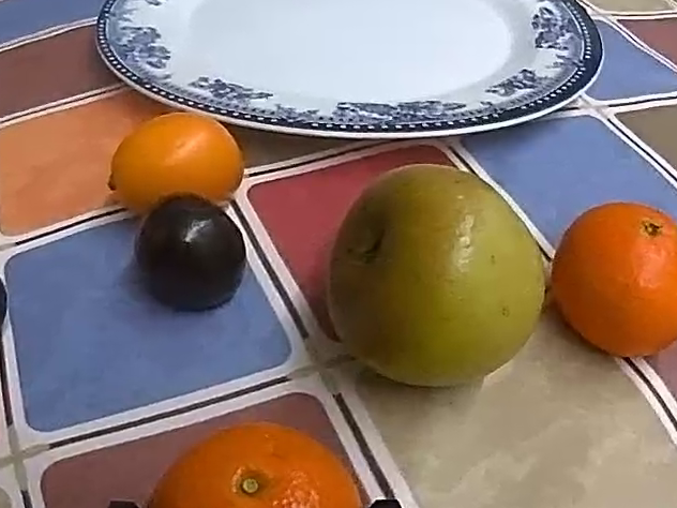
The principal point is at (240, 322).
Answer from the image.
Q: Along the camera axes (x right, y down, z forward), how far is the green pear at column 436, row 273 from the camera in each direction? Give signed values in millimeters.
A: (36, -13, 124)
